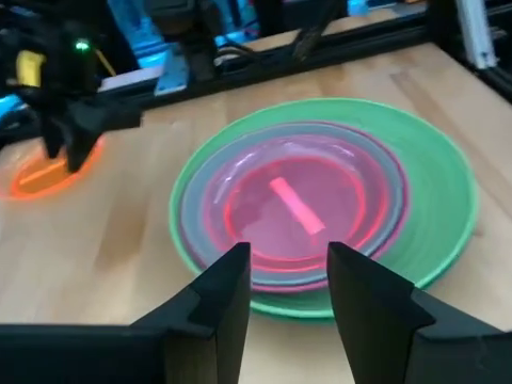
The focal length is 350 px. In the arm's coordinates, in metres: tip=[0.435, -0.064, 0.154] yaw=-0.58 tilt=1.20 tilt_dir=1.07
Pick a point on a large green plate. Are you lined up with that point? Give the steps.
Large green plate: at (441, 192)
Where the gripper would land if it went straight down: below the picture
Error right in the picture: about 0.122 m
Error up in the picture: about 0.148 m
Picture right, in the arm's axes = (cos(yaw), sin(yaw)) = (cos(-0.58), sin(-0.58)) = (0.836, -0.548)
Picture up, in the arm's axes = (-sin(yaw), cos(yaw)) = (0.548, 0.836)
Move = error right * picture right + error up * picture up = 0.122 * (0.836, -0.548) + 0.148 * (0.548, 0.836) = (0.183, 0.057) m
Goal = tip + move = (0.435, -0.064) + (0.183, 0.057) = (0.618, -0.007) m
Distance to move = sqrt(0.183^2 + 0.057^2) = 0.192 m
Lined up (within 0.02 m)? 0.192 >= 0.02, so no
